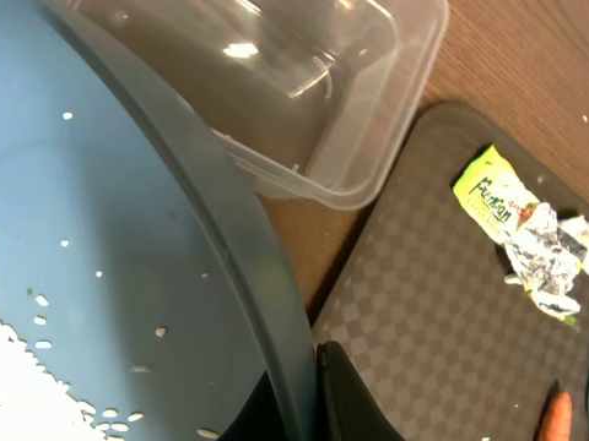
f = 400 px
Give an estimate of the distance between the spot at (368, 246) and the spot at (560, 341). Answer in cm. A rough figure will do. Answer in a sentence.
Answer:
The real-world distance between the spot at (368, 246) and the spot at (560, 341) is approximately 21 centimetres.
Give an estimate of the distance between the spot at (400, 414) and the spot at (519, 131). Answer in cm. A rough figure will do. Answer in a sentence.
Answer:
The real-world distance between the spot at (400, 414) and the spot at (519, 131) is approximately 26 centimetres.
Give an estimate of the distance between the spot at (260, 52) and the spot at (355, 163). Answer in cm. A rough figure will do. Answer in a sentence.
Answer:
The real-world distance between the spot at (260, 52) and the spot at (355, 163) is approximately 12 centimetres.
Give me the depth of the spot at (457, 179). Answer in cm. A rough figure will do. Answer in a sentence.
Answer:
Looking through the camera, the spot at (457, 179) is about 32 centimetres away.
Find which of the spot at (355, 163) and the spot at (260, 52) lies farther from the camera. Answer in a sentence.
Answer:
Seen from the camera, of the spot at (355, 163) and the spot at (260, 52) the further one is the spot at (260, 52).
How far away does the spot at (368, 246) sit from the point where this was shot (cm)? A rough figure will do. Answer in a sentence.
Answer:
From the viewpoint of this photo, the spot at (368, 246) is 29 centimetres away.
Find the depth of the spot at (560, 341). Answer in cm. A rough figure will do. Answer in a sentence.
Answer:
Along the camera's viewing axis, the spot at (560, 341) is 35 centimetres out.
